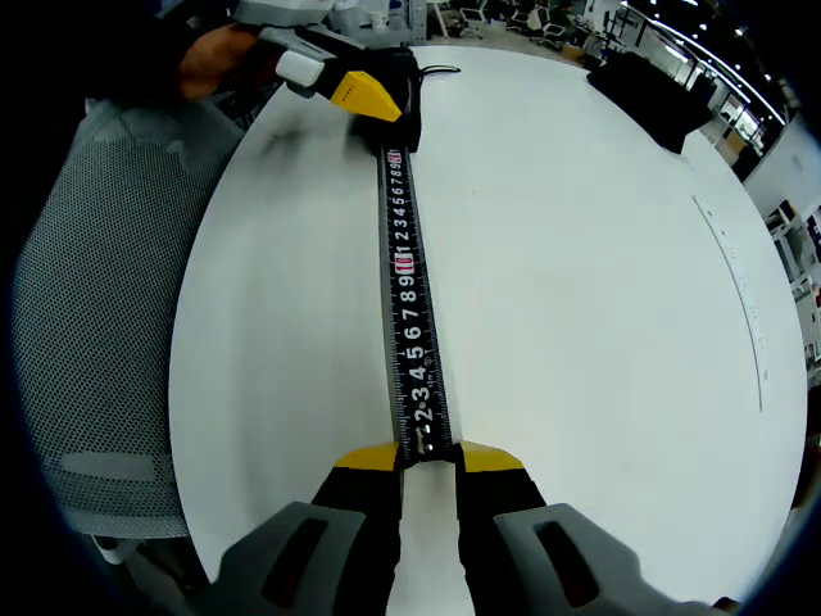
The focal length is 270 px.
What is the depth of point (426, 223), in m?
0.169
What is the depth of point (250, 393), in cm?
13.3
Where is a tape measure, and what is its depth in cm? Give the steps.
Position in the image: (412, 345)
Edge pixels: (383, 309), (432, 302)
Size in the image = sqrt((432 - 383)**2 + (309 - 302)**2) = 49 px
Physical size ~ 2.5 cm
Depth = focal length * physical size / size in the image = 270 * 2.5 / 49 = 13.8 cm
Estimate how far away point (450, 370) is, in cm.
13.8
